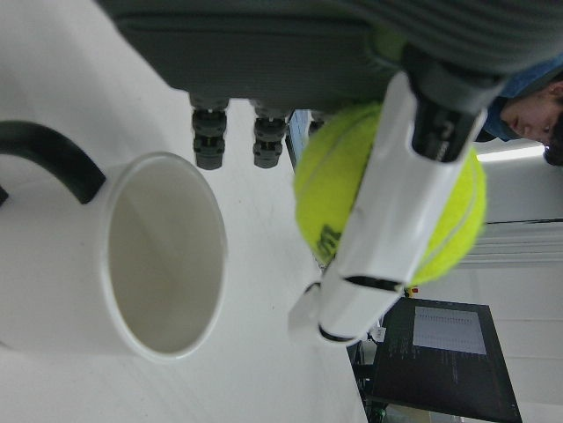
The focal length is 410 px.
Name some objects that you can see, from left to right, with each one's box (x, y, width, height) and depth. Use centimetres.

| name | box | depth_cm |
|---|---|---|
| white mug | [0, 152, 226, 210] | 15.4 |
| black computer monitor | [370, 299, 152, 124] | 105.8 |

